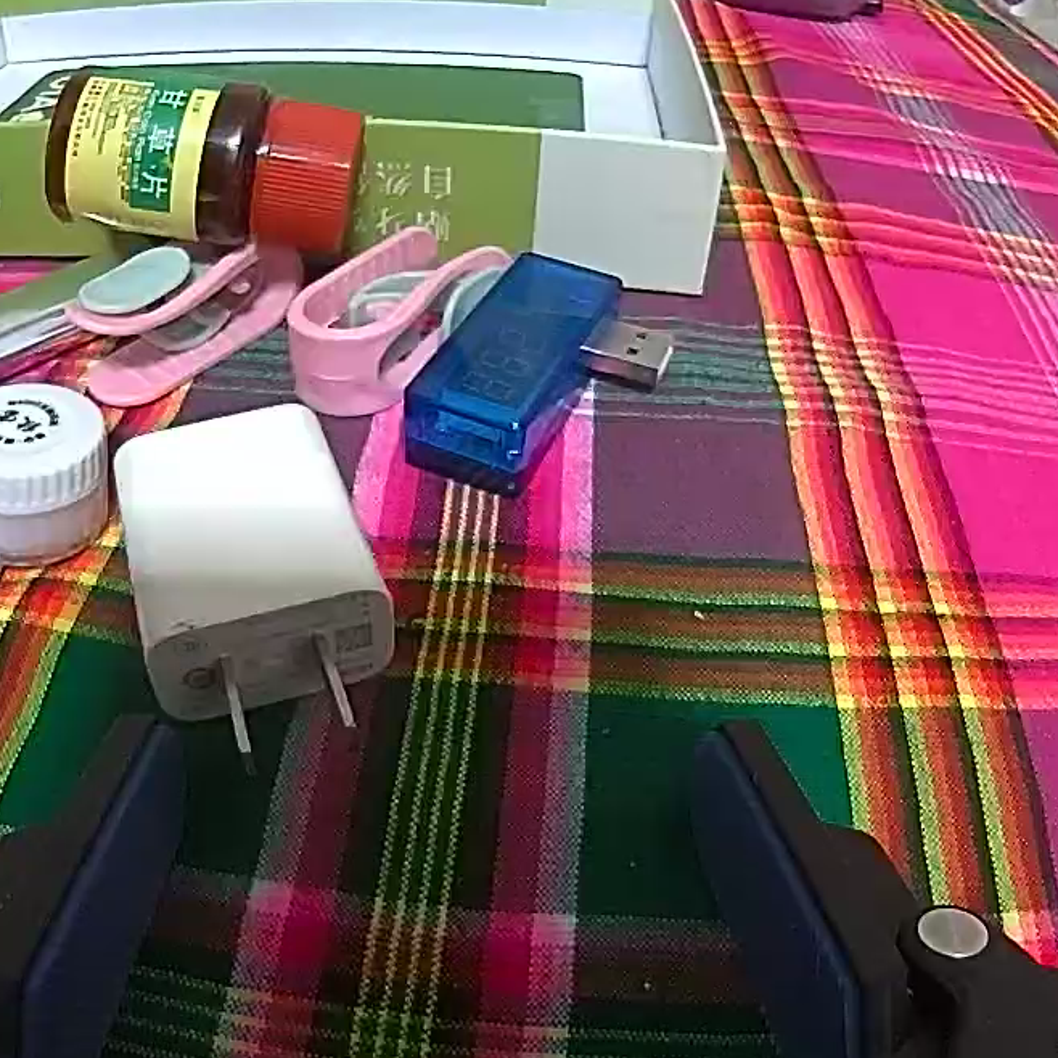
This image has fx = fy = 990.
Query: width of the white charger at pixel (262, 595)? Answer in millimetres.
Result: I'd estimate 31 mm.
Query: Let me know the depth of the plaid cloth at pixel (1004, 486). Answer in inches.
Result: That's 6.5 in.
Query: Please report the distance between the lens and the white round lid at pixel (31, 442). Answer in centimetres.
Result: 14.5 cm, roughly.
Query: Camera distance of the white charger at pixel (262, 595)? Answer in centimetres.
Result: Estimated at 12.1 cm.
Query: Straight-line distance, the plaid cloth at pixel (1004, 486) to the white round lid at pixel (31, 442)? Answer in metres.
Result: I'd say 0.171 m.
